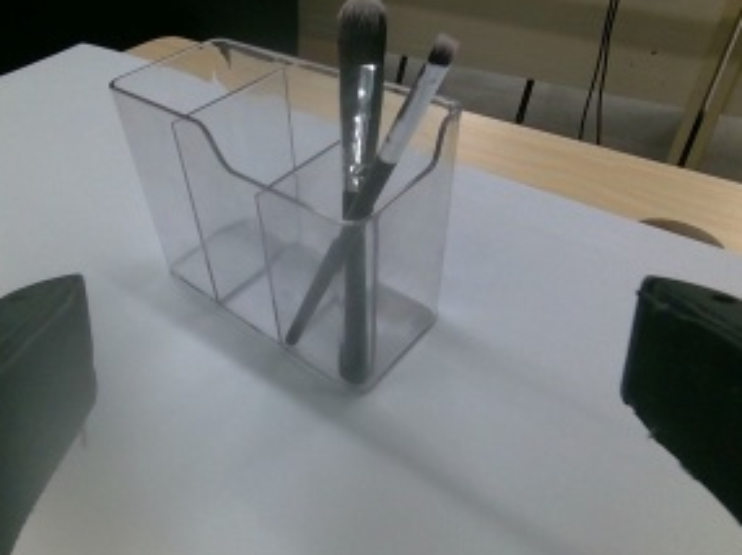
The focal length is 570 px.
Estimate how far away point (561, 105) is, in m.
1.763
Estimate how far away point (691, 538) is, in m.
0.171
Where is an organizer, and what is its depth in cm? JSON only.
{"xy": [227, 107], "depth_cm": 21.9}
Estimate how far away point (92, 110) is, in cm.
44.6
